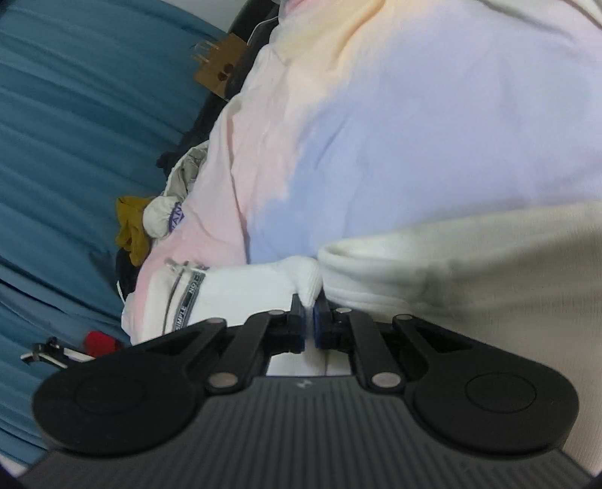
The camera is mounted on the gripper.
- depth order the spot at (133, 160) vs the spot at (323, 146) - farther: The spot at (133, 160).
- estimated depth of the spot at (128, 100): 117.1 centimetres.
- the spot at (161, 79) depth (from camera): 125.6 centimetres.
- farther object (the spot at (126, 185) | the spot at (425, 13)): The spot at (126, 185).
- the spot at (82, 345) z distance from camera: 105.1 centimetres.
